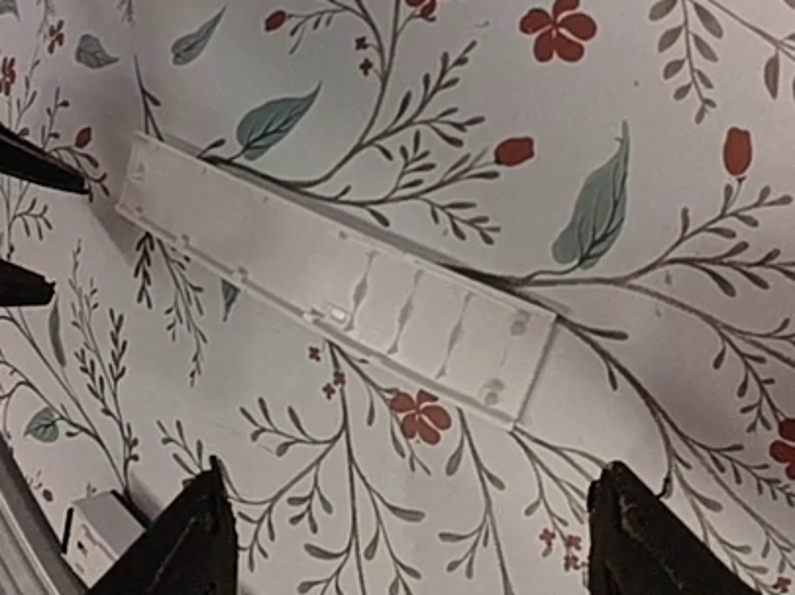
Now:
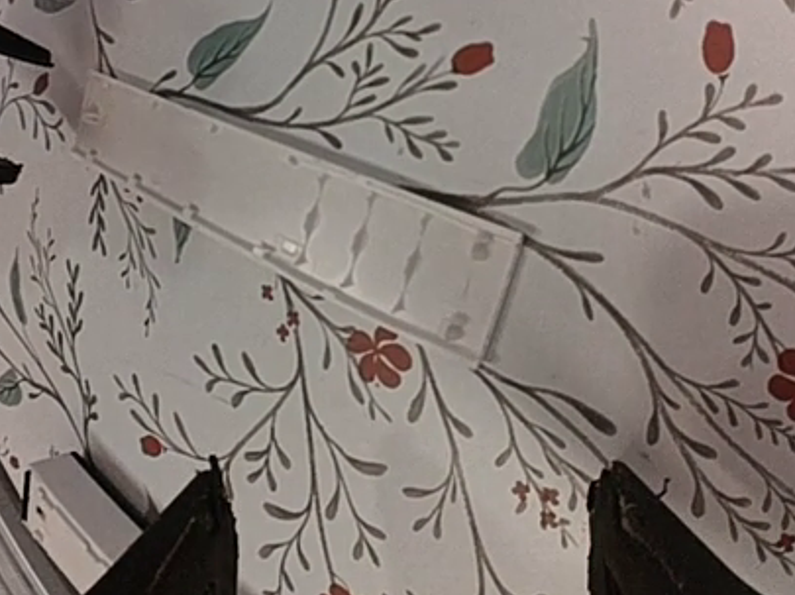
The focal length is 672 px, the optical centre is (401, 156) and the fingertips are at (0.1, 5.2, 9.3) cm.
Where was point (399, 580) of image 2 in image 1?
out of view
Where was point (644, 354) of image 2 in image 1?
[662, 421]
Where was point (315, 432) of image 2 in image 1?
[357, 482]
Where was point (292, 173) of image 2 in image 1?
[341, 247]
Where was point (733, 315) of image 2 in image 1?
[740, 388]
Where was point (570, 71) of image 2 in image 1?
[603, 168]
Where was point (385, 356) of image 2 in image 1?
[426, 416]
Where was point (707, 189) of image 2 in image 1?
[722, 278]
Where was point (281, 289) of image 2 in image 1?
[328, 351]
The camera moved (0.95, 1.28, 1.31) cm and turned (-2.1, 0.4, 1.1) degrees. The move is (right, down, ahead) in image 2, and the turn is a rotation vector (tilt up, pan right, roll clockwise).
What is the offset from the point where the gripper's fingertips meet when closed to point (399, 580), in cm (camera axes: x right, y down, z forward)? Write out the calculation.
In image 1: out of view, so can't triangulate
Depth: about 13.6 cm
Right of the camera: about -0.1 cm
Down from the camera: about 9.9 cm
Offset = (right, down, depth) - fingertips = (-0.1, 9.9, 13.6) - (0.1, 5.2, 9.3) = (-0.2, 4.7, 4.3) cm
Would closing now pinch that exact spot? no
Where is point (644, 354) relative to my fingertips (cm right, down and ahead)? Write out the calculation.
In image 1: (662, 421)
Lens distortion: too large to triangulate
Depth: about 11.5 cm
Right of the camera: about 4.5 cm
Down from the camera: about 3.7 cm
Offset = (right, down, depth) - fingertips = (4.5, 3.7, 11.5) - (0.1, 5.2, 9.3) = (4.4, -1.5, 2.2) cm
Would closing now pinch that exact spot? no
